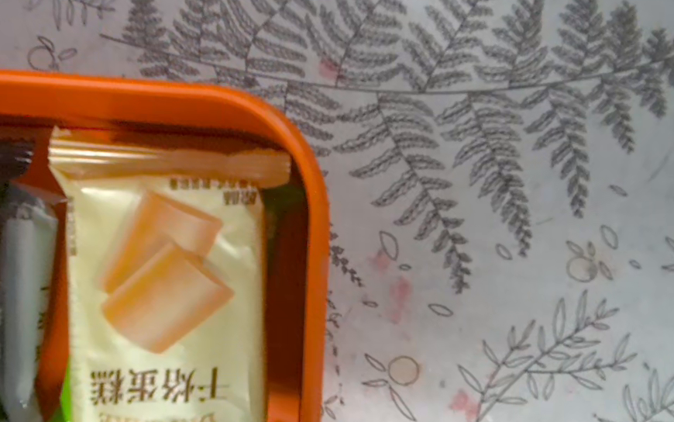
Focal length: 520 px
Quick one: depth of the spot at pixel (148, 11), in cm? 14.2cm
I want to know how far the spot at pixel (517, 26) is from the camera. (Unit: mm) 156mm
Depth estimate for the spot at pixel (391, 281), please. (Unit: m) 0.149m
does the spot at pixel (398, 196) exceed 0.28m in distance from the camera No
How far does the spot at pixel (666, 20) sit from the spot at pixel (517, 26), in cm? 4.0cm
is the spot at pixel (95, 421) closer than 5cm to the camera No
